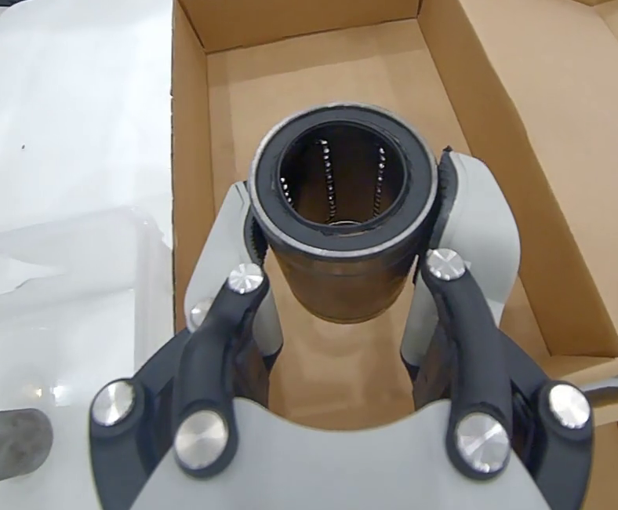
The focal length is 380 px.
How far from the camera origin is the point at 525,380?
0.249 ft

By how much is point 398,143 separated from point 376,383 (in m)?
0.175

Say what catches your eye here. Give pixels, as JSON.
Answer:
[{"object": "black bearing", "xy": [340, 271]}]

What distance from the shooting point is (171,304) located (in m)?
0.203

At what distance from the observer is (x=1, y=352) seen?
11.17 inches

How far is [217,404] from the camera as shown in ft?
0.231

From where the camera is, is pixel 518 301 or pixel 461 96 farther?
pixel 461 96

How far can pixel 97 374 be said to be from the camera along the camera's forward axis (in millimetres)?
270

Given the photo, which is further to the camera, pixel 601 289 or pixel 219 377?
pixel 601 289

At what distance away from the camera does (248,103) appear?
0.307m

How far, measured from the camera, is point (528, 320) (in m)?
0.234

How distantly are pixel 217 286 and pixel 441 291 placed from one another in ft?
0.176

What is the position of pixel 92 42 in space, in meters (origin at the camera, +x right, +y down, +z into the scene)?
(-0.215, -0.205, 0.355)

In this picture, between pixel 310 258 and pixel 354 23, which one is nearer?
pixel 310 258

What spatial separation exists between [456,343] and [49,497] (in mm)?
286

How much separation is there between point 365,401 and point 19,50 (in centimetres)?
45.1

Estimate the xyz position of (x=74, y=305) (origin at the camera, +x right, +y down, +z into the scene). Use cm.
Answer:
(-16.0, 3.3, 28.3)

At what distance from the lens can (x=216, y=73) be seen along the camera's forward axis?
32.0 centimetres
